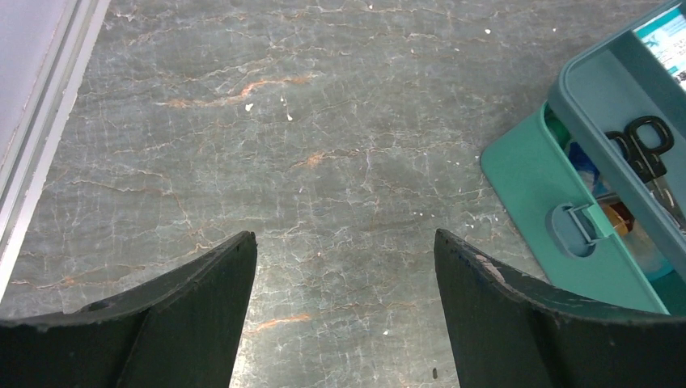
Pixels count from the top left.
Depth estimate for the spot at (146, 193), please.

36.3 centimeters

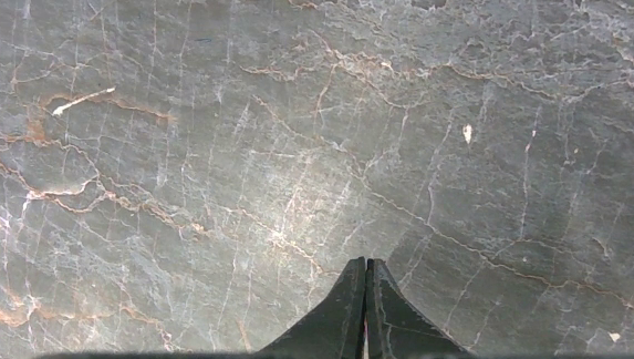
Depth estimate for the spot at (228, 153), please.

18.5 centimeters

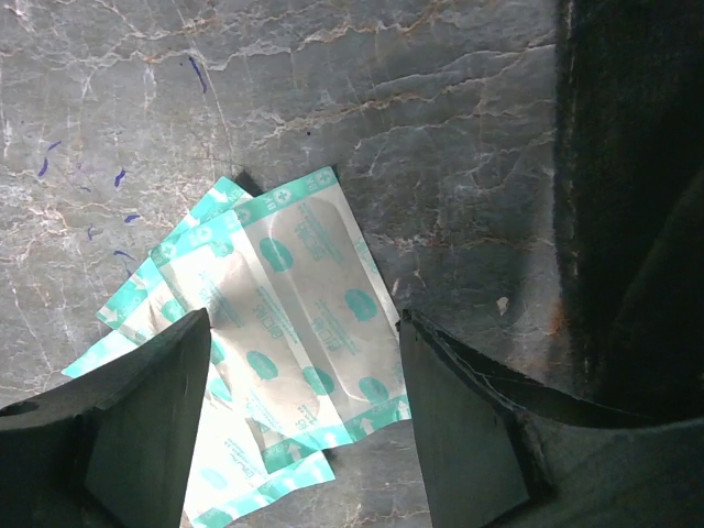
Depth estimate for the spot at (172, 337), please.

11.3 centimeters

